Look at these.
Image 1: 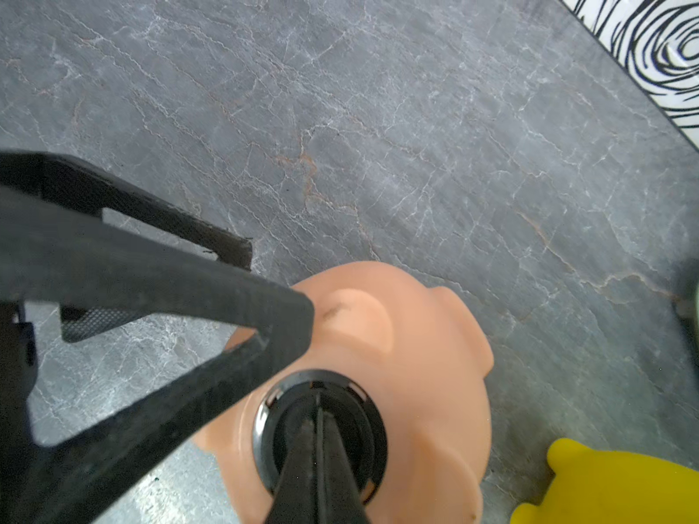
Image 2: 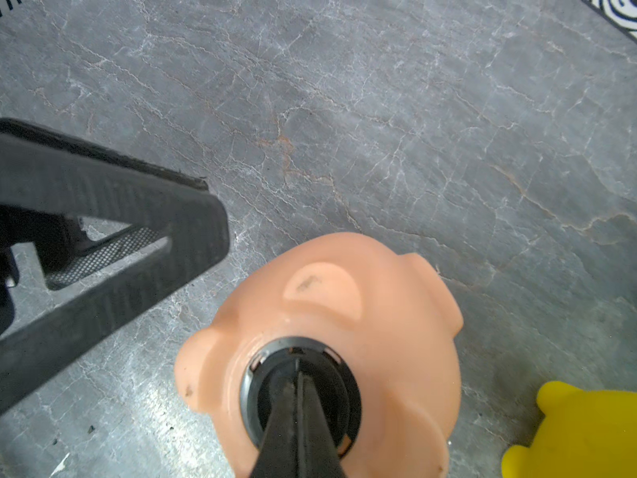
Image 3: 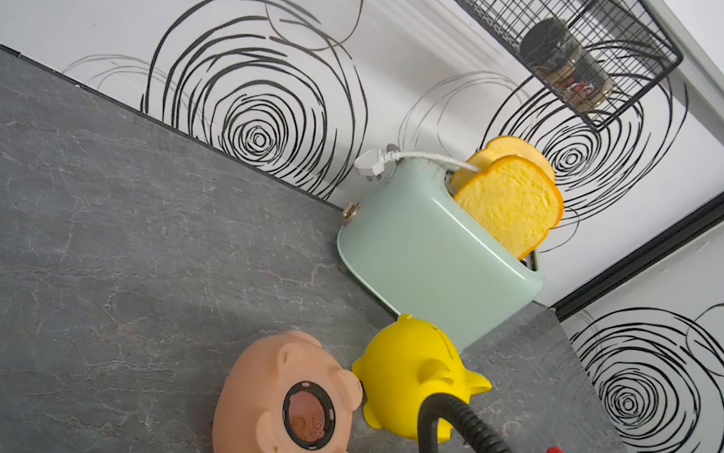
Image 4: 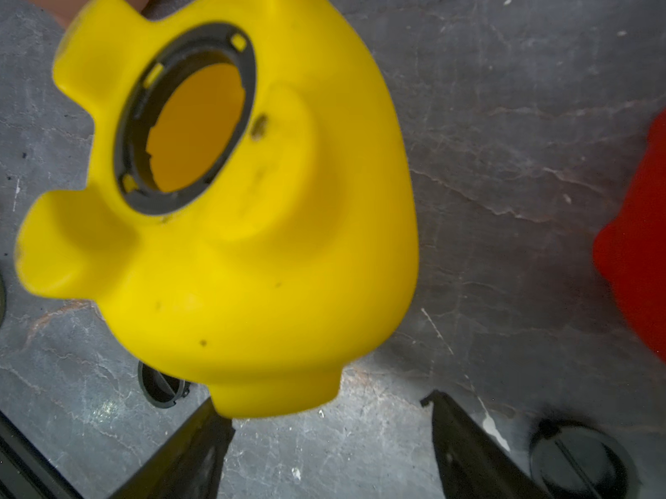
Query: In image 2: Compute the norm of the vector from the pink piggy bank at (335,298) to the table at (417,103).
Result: Straight-line distance, the pink piggy bank at (335,298) to the table at (417,103): 201mm.
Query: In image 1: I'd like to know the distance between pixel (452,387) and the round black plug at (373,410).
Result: The distance from pixel (452,387) to the round black plug at (373,410) is 27mm.
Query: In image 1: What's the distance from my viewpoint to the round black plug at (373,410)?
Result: Looking through the camera, the round black plug at (373,410) is about 94mm away.
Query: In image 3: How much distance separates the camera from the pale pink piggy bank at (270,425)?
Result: The distance from the camera to the pale pink piggy bank at (270,425) is 264mm.
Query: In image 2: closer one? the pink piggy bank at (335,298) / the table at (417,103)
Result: Between the pink piggy bank at (335,298) and the table at (417,103), the one closer to the camera is the pink piggy bank.
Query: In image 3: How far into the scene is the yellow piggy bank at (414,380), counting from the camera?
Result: Measured from the camera, the yellow piggy bank at (414,380) is 406mm away.
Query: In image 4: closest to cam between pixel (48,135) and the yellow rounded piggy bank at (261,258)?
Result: Between pixel (48,135) and the yellow rounded piggy bank at (261,258), the one that comes first in depth is the yellow rounded piggy bank at (261,258).
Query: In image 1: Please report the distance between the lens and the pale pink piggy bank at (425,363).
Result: The pale pink piggy bank at (425,363) has a depth from the camera of 98mm.
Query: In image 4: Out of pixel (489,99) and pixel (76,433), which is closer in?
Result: Pixel (489,99) and pixel (76,433) differ in depth, and the closer of them is pixel (489,99).
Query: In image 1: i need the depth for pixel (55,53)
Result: The estimated depth of pixel (55,53) from the camera is 185mm.
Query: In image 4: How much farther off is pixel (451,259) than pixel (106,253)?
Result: From the viewpoint, pixel (451,259) is farther than pixel (106,253) by approximately 73mm.
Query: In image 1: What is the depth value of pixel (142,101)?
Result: The camera is separated from pixel (142,101) by 193mm.
